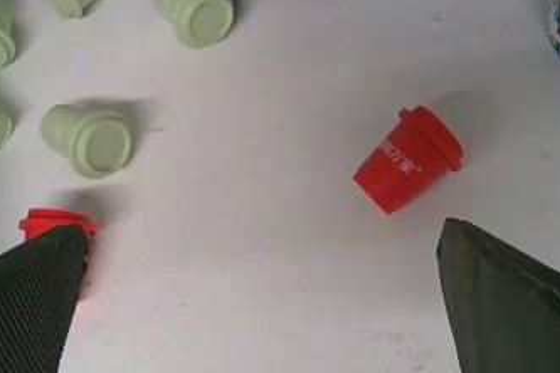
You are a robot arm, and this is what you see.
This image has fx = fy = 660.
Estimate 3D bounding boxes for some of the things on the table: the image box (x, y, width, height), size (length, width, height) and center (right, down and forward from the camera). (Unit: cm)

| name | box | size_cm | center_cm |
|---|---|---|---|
| red small cup | [353, 106, 111, 107] | [4.1, 3.0, 3.5] | [5.7, -0.7, 29.2] |
| pale green small cup | [40, 104, 93, 76] | [4.5, 3.1, 3.1] | [-10.2, -2.1, 33.7] |

